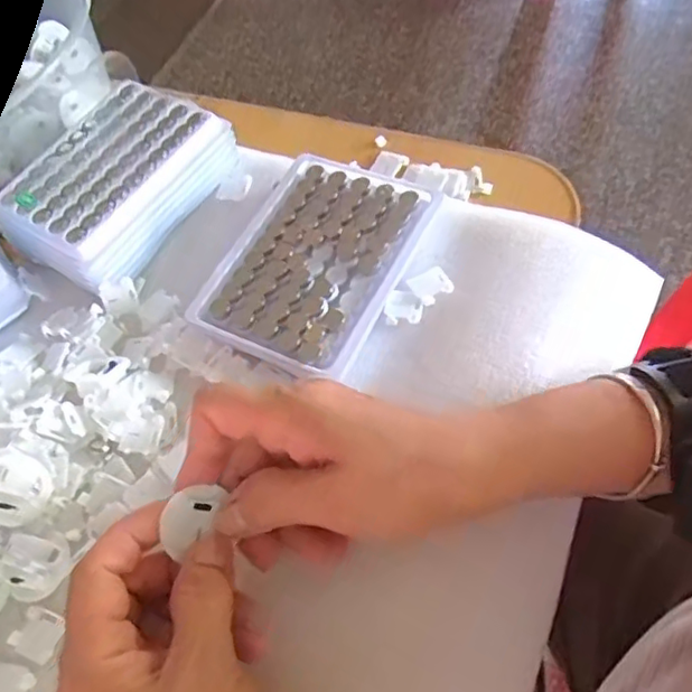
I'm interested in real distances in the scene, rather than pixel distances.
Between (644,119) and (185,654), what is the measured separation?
1.469 m

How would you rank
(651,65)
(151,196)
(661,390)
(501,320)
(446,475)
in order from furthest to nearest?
(651,65) > (151,196) > (501,320) > (661,390) > (446,475)

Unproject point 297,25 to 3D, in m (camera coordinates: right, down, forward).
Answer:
(-0.125, -0.826, 1.713)

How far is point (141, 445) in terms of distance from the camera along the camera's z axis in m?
0.340

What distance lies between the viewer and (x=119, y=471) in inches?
13.11

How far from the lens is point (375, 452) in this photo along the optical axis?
24.5 centimetres

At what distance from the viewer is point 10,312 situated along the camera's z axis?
1.284ft

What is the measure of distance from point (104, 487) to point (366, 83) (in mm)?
1401

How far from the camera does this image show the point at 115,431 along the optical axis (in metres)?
0.340

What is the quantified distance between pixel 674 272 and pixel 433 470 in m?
1.053

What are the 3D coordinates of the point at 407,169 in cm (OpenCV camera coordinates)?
(3.9, -11.3, 42.4)

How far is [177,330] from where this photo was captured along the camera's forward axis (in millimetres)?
366

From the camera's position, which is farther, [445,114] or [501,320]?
[445,114]

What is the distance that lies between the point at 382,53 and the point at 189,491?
1.572 meters

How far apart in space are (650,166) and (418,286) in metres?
1.146

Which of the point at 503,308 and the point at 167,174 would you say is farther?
the point at 167,174

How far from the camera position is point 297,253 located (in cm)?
36.7

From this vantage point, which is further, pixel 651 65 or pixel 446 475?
pixel 651 65

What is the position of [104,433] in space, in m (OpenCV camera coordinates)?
(-0.123, 0.045, 0.341)

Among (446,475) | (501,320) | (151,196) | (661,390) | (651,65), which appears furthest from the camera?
(651,65)

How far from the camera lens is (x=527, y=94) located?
1.440 m

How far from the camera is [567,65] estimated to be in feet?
4.825

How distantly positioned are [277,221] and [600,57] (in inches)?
54.06
